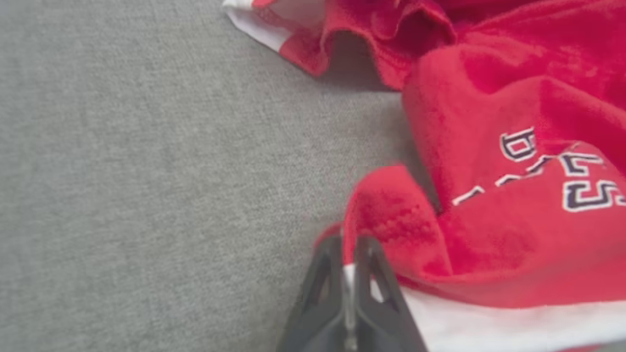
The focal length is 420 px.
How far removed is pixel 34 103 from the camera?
131 millimetres

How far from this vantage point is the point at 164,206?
12.1 cm

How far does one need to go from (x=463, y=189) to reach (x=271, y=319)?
66 mm

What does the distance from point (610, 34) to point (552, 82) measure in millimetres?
48

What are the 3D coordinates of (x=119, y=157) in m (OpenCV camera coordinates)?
(-0.055, -0.005, 0.127)

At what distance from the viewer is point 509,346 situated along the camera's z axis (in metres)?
0.11

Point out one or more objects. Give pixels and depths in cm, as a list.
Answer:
- white hem (516, 332): 11.3 cm
- shorts (578, 216): 11.0 cm

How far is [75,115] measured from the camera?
132mm

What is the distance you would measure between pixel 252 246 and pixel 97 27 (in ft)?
0.32

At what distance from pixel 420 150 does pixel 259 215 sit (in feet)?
0.18

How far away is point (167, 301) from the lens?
0.11m

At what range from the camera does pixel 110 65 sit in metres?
0.15

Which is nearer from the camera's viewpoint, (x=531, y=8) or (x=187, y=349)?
(x=187, y=349)

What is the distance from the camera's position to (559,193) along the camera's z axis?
0.11 m

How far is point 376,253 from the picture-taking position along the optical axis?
3.66 inches

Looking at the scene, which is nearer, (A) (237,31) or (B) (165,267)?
(B) (165,267)

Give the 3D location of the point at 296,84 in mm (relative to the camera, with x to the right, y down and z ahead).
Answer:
(-5, -34, 160)

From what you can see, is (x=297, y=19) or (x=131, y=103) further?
(x=297, y=19)
